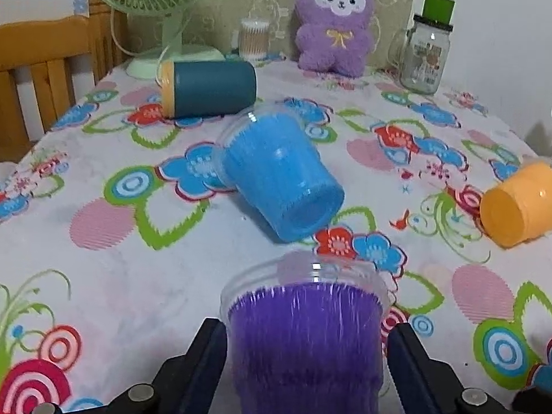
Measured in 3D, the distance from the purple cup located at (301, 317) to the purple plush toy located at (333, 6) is 56.1 cm.
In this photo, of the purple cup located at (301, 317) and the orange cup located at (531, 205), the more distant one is the orange cup.
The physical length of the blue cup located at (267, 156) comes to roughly 10.0 cm.
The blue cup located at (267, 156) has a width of 5.9 cm.
